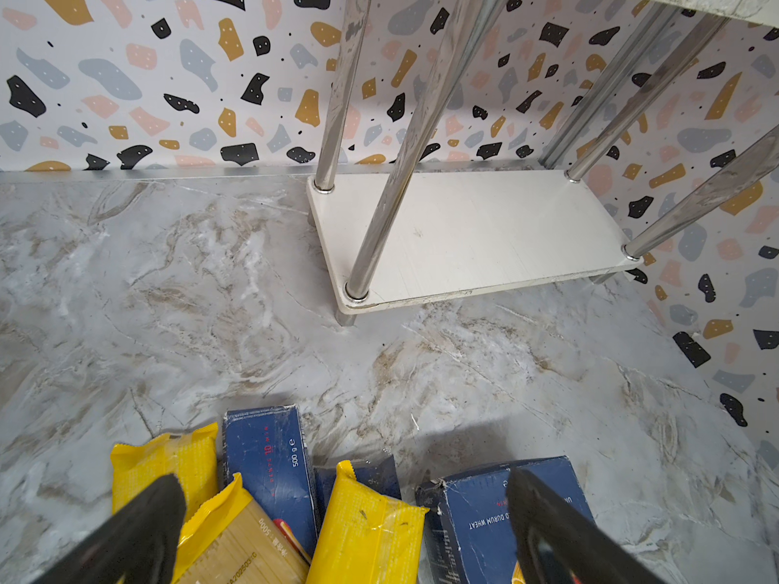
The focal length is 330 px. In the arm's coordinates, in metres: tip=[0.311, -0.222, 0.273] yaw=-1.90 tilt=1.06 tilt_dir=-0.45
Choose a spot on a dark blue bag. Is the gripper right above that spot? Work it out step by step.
Dark blue bag: at (378, 471)
Going straight down, the gripper lands at: (288, 517)
Error right in the image ≈ 0.084 m
Error up in the image ≈ 0.037 m
Image right, in the arm's axes = (cos(yaw), sin(yaw)) = (cos(-1.90), sin(-1.90)) = (-0.323, -0.946)
Image up, in the arm's axes = (-sin(yaw), cos(yaw)) = (0.946, -0.323)
Move = error right × image right + error up × image up = 0.084 × (-0.323, -0.946) + 0.037 × (0.946, -0.323) = (0.008, -0.091) m
Goal = tip + move = (0.311, -0.222) + (0.008, -0.091) = (0.319, -0.313) m
Distance to move = √(0.008² + (-0.091)²) = 0.091 m
Lined up (within 0.02 m)? 0.091 ≥ 0.02, so no
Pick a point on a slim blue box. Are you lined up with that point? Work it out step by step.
Slim blue box: at (268, 455)
Going straight down, the gripper lands at: (288, 517)
Error right in the image ≈ -0.023 m
Error up in the image ≈ 0.045 m
Image right, in the arm's axes = (cos(yaw), sin(yaw)) = (cos(-1.90), sin(-1.90)) = (-0.323, -0.946)
Image up, in the arm's axes = (-sin(yaw), cos(yaw)) = (0.946, -0.323)
Move = error right × image right + error up × image up = -0.023 × (-0.323, -0.946) + 0.045 × (0.946, -0.323) = (0.050, 0.007) m
Goal = tip + move = (0.311, -0.222) + (0.050, 0.007) = (0.361, -0.215) m
Distance to move = √(0.050² + 0.007²) = 0.050 m
Lined up (within 0.02 m)? 0.050 ≥ 0.02, so no
